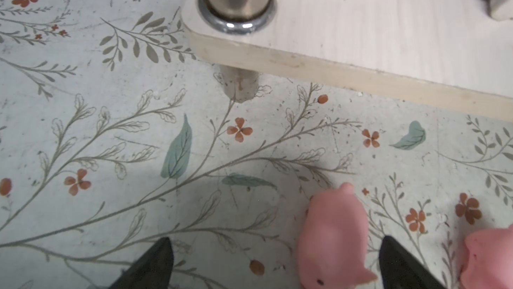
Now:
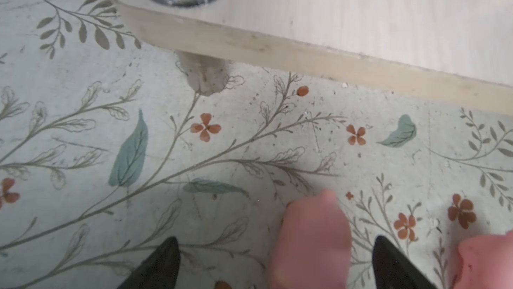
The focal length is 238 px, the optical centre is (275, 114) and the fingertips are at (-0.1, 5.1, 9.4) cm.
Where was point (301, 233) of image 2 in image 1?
[325, 218]
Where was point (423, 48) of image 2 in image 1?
[429, 64]
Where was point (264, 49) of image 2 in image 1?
[299, 66]
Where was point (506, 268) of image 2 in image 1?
[507, 256]
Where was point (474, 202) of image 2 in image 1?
[480, 201]
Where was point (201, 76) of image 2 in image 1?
[237, 86]
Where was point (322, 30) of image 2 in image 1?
[346, 50]
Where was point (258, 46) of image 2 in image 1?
[294, 63]
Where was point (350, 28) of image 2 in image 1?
[368, 49]
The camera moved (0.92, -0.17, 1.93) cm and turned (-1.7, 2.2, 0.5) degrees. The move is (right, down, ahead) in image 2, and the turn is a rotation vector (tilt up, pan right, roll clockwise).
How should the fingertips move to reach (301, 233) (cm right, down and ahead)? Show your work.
Same point in image 1: (325, 218)
Lens distortion: small
Corrected for the turn = (325, 218) rotated by (1.7, -2.2, -0.5) degrees = (316, 209)
Parallax in y = 209 - 233 = -24 px
Pixels from centre = 209 - 114 = 95 px
Depth = (focal length × move down - pixels from centre × move ahead) / parallax = (238 × (-0.17) - 95 × 1.93) / (-24) = (-40.46 - 183.35) / (-24) = -223.81 / (-24) = 9.3 cm
Right of the camera ≈ 1.0 cm
Down from the camera ≈ 4.4 cm
From the fingertips = (right, down, depth) - fingertips = (1.0, 4.4, 9.3) - (-0.1, 5.1, 9.4) = (1.1, -0.7, -0.1) cm
Would closing now pinch that exact spot? yes
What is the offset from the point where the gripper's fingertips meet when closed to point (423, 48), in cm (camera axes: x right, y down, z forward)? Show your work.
Same point in image 1: (429, 64)
Lens distortion: small, but non-square pixels can throw off triangulation
Depth ≈ 7.8 cm
Right of the camera ≈ 4.8 cm
Down from the camera ≈ -2.0 cm
From the fingertips = (right, down, depth) - fingertips = (4.8, -2.0, 7.8) - (-0.1, 5.1, 9.4) = (4.9, -7.1, -1.6) cm
Would closing now pinch that exact spot? no
